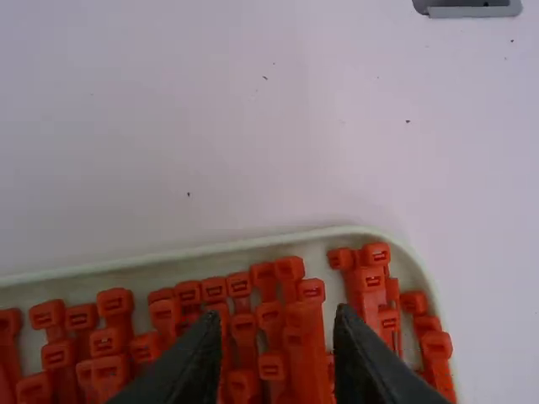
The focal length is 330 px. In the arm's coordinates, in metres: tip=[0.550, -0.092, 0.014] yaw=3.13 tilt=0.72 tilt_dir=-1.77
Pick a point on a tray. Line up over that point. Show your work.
Tray: pixel (210, 251)
Going straight down, the gripper lands at: (268, 317)
Error right in the image ≈ -0.021 m
Error up in the image ≈ 0.024 m
Image right, in the arm's axes = (cos(yaw), sin(yaw)) = (cos(3.13), sin(3.13)) = (-1.000, 0.012)
Image up, in the arm's axes = (-sin(yaw), cos(yaw)) = (-0.012, -1.000)
Move = error right * image right + error up * image up = -0.021 * (-1.000, 0.012) + 0.024 * (-0.012, -1.000) = (0.021, -0.024) m
Target = tip + move = (0.550, -0.092) + (0.021, -0.024) = (0.571, -0.116) m
Distance to move = sqrt(0.021^2 + (-0.024)^2) = 0.032 m
Lined up already (within 0.02 m)? 0.032 >= 0.02, so no
